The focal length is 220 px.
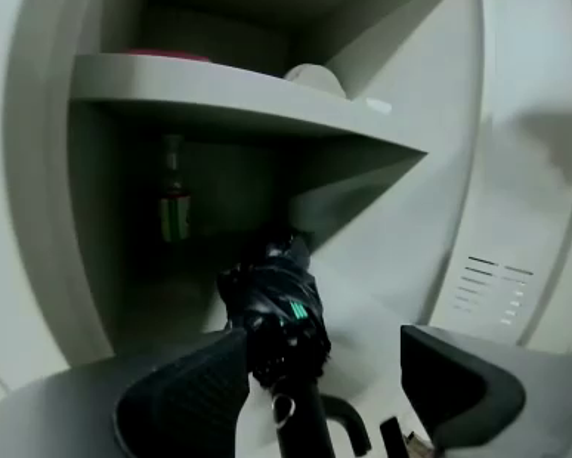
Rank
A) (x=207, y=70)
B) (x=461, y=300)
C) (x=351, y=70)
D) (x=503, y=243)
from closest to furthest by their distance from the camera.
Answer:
(x=207, y=70) → (x=503, y=243) → (x=461, y=300) → (x=351, y=70)

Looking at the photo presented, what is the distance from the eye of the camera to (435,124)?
0.177 meters

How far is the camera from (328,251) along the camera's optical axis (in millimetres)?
358

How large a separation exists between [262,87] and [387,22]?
242 mm

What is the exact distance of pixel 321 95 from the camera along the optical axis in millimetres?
128

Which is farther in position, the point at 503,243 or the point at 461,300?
the point at 461,300

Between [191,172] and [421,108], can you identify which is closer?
[421,108]

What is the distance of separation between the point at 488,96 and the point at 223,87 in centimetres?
20.9

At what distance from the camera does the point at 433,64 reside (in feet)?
0.534

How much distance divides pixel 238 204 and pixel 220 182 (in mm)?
58

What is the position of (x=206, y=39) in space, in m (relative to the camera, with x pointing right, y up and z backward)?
(-0.147, 0.315, -0.304)

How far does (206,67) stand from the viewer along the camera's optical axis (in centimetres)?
9.4

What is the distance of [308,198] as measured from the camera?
1.306 ft

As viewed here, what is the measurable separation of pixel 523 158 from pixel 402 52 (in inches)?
7.02

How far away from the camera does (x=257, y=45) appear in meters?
0.350

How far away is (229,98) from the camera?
105mm

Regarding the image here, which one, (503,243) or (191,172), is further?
(191,172)

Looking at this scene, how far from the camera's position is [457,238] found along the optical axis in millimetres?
169

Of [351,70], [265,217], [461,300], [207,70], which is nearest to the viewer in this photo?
[207,70]

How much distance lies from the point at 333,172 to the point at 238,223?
9.19 inches

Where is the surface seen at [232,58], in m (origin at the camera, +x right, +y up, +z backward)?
(-0.105, 0.300, -0.340)

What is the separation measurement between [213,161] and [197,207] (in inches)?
3.55

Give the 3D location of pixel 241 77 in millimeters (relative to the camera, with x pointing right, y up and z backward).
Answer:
(-26, 79, -104)
